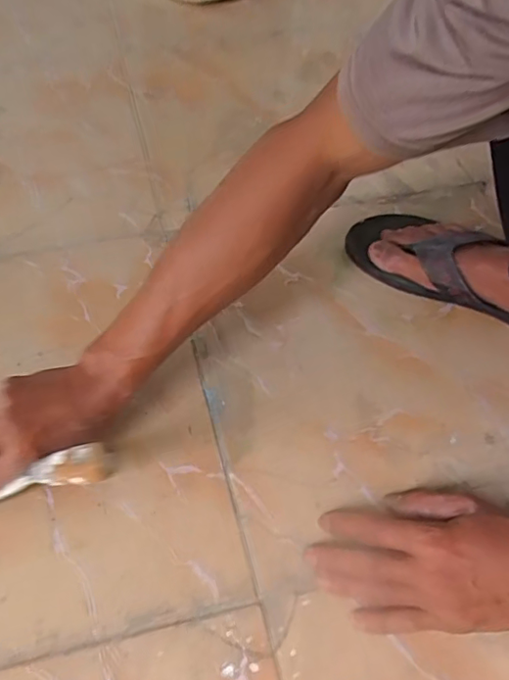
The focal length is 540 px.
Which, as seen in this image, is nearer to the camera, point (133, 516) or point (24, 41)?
point (133, 516)

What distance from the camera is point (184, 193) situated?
26.15 inches

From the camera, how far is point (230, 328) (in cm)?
55.8

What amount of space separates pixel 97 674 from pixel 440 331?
445mm

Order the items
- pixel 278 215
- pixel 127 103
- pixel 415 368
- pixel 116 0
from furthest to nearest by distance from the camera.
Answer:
pixel 116 0, pixel 127 103, pixel 415 368, pixel 278 215

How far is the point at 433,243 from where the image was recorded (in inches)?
23.04

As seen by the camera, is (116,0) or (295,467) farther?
(116,0)

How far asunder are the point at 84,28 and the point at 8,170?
40.0cm

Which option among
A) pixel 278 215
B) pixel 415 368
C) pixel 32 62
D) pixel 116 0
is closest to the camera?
pixel 278 215

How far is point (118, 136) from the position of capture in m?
0.704

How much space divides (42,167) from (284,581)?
0.563 m

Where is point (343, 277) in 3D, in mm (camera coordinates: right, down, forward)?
(97, -71, 621)

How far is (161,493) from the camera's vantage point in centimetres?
46.2

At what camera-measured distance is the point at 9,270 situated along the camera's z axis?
58.5 cm

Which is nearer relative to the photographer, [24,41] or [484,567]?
[484,567]

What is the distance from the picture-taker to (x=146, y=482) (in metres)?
0.467

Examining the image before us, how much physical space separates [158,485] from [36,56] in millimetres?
770

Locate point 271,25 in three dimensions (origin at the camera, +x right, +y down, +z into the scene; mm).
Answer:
(26, -533, 913)

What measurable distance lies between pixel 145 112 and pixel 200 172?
0.155 m

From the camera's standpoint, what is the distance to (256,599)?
1.406 ft

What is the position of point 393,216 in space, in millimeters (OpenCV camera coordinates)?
(161, -147, 656)

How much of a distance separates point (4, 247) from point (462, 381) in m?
0.514

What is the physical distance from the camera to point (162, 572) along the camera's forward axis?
0.431 m
